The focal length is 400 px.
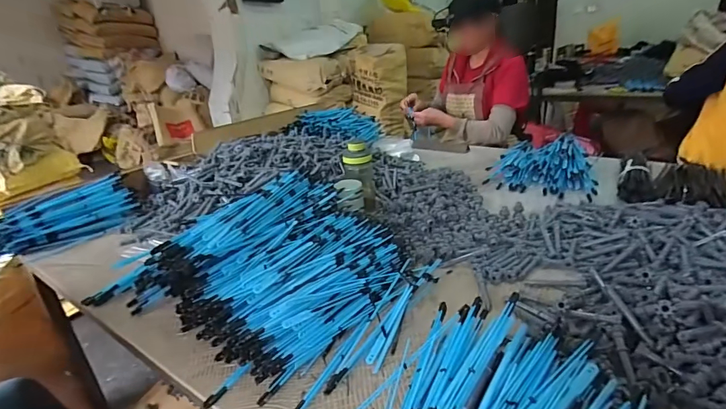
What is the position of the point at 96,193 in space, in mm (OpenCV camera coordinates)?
(-691, -29, 1046)

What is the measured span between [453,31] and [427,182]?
31.22 inches

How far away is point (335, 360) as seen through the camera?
0.56m

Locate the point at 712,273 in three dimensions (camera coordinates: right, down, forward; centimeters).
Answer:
(51.3, 10.1, 59.3)

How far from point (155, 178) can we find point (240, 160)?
0.30 m

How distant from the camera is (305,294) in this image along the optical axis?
60.3cm

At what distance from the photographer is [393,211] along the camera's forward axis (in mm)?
956

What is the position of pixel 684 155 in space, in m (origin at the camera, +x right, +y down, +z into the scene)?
(1.347, -0.204, 1.690)

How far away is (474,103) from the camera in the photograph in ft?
5.25

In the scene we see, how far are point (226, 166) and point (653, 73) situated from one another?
8.018ft

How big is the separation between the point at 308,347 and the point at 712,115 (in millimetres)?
1829

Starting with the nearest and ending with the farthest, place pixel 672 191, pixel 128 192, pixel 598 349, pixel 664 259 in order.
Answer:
pixel 598 349
pixel 664 259
pixel 672 191
pixel 128 192

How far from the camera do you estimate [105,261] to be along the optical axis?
3.031ft

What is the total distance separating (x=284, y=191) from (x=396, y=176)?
0.37 m

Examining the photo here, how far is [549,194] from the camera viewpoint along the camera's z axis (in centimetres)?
102.6

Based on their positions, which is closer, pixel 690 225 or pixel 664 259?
pixel 664 259

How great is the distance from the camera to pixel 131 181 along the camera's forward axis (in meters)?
1.14

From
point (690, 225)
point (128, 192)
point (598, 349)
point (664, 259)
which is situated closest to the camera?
point (598, 349)

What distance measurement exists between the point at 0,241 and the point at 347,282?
34.47 inches

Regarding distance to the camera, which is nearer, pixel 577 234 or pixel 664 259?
pixel 664 259

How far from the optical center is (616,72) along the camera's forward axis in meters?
2.43

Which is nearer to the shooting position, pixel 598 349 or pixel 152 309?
pixel 598 349

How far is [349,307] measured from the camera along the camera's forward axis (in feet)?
2.04
